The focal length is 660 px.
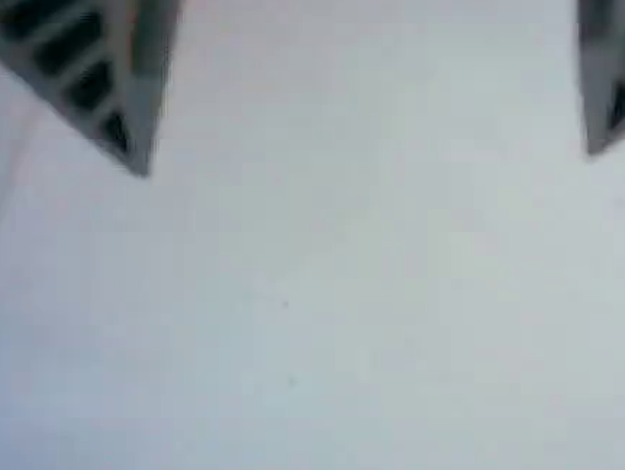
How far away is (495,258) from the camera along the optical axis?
228 mm

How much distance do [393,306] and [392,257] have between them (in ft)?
0.058

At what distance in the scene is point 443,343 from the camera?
23.2cm

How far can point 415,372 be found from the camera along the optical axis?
23.4cm

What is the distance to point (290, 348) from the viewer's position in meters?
0.239

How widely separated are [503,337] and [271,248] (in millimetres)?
88

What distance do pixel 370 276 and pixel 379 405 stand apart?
0.048 m

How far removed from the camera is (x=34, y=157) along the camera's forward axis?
243 millimetres

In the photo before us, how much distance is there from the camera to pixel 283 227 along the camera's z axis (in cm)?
23.5

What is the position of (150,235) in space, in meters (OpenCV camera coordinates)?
(-0.058, 0.000, 0.241)

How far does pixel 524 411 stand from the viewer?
0.230 meters

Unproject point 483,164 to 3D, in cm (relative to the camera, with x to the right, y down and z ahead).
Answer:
(5.9, -2.4, 22.6)

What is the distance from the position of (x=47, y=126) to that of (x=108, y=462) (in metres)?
0.125

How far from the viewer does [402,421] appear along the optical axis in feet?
0.774

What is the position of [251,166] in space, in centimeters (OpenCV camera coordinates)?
(-2.1, -2.4, 23.5)

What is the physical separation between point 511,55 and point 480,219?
55 mm

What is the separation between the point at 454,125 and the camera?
0.226m
